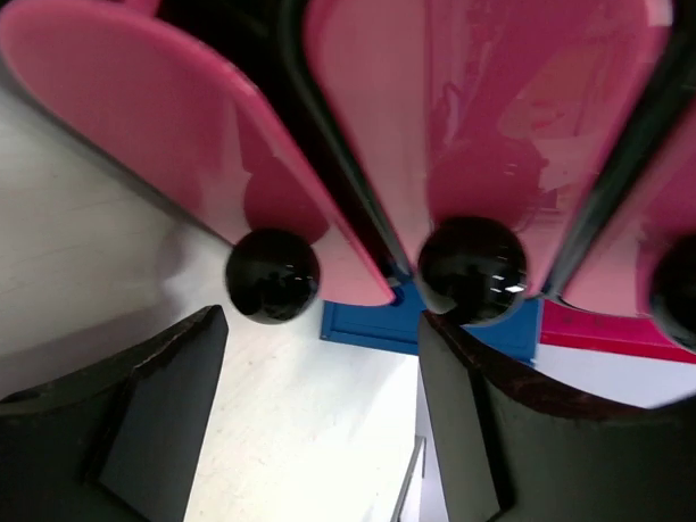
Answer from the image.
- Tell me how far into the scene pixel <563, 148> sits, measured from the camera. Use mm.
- Approximately 87 millimetres
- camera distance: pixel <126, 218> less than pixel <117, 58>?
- Nope
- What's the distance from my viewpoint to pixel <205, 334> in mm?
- Approximately 124 millimetres
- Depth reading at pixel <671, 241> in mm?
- Approximately 112 millimetres
